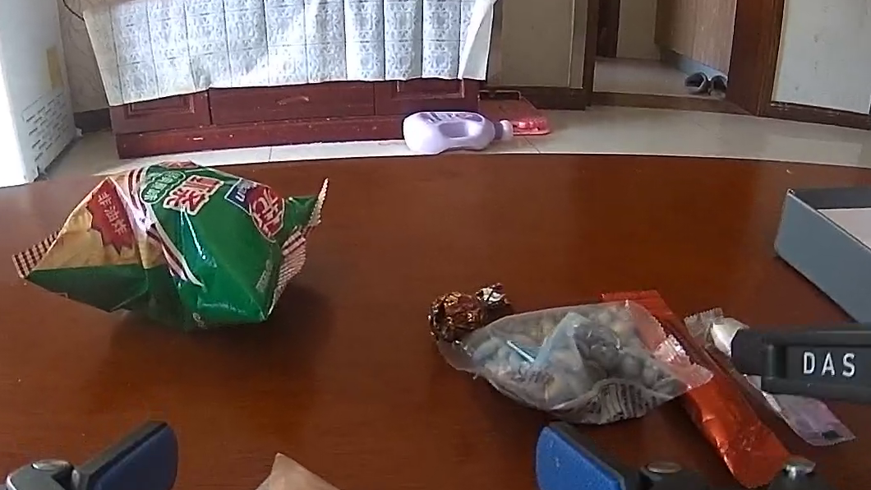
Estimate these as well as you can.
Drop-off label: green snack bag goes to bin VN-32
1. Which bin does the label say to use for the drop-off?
VN-32
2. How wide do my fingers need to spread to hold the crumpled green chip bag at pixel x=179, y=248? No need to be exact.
To grasp the crumpled green chip bag at pixel x=179, y=248, the gripper must open about 75 mm.
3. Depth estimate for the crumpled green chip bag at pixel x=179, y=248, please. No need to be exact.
Along the camera's viewing axis, the crumpled green chip bag at pixel x=179, y=248 is 254 mm out.
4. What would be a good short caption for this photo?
Snack packets on a brown table
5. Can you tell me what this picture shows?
A gripper's view of a brown tabletop holding a green snack bag, a clear bag of small round pieces, some wrapped packets and a grey box, with a cloth-covered cabinet and a purple bottle on the floor behind.
